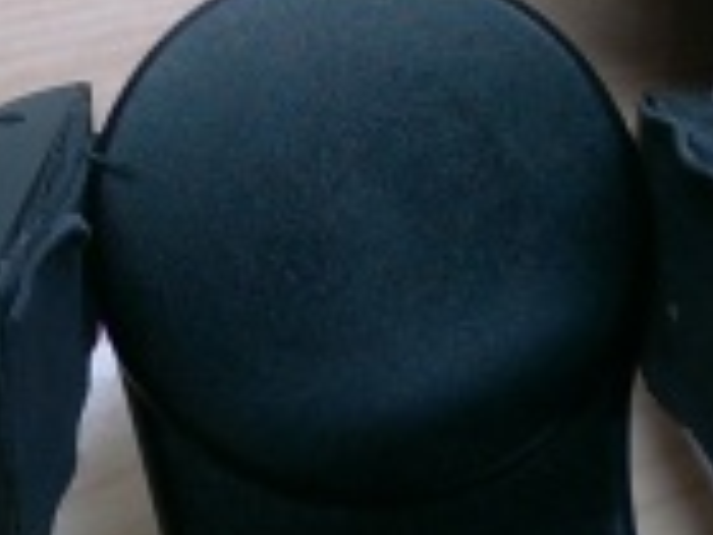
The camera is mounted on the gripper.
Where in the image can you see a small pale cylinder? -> This photo doesn't show any small pale cylinder.
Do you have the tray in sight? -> no
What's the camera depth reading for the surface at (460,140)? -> approx. 8.7 cm
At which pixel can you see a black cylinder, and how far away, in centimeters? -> (359,313), 8.4 cm
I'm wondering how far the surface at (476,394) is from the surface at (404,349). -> approx. 0.6 cm
